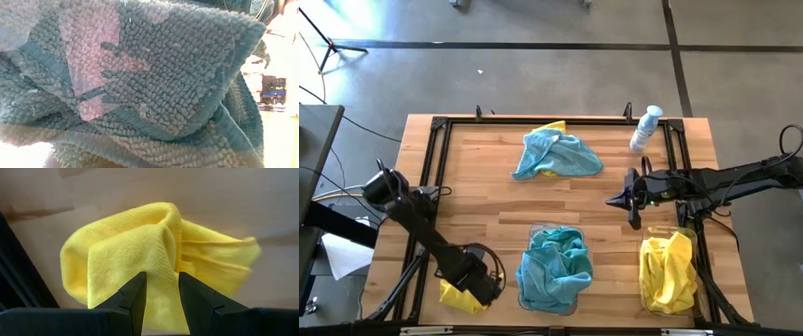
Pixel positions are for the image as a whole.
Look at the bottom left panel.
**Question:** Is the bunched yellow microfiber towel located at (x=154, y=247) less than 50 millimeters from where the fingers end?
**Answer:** yes

